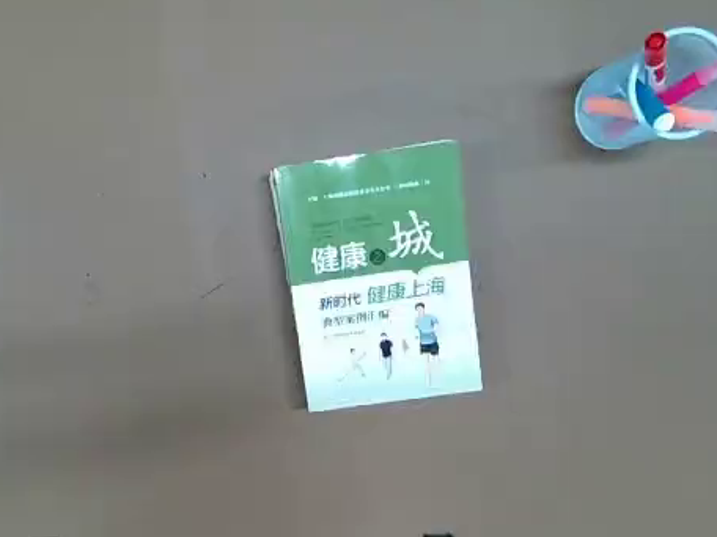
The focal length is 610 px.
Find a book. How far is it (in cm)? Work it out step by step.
Position in the image: (371, 222)
Edge pixels: (363, 154), (396, 400)
Apparent span = √((396 − 363)² + (400 − 154)²) = 248 px
Real span ≈ 23.9 cm
Depth = focal length × real span ÷ apparent span = 610 × 23.9 ÷ 248 = 58.8 cm
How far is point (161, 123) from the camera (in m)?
0.599
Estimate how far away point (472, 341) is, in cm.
59.5
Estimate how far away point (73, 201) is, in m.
0.610
